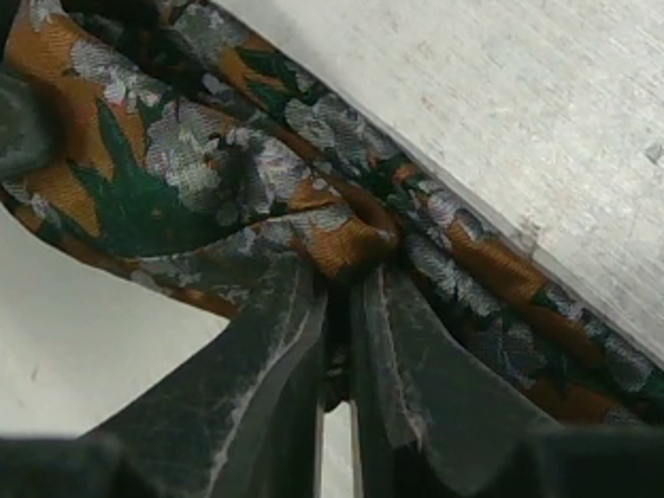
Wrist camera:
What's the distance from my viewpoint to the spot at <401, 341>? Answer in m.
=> About 0.105 m
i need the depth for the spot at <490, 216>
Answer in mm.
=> About 144 mm
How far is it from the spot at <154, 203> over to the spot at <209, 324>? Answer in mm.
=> About 41 mm
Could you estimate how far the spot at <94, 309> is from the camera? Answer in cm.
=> About 20.8 cm
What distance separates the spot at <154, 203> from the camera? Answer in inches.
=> About 5.9 in
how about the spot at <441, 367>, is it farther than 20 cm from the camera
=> No
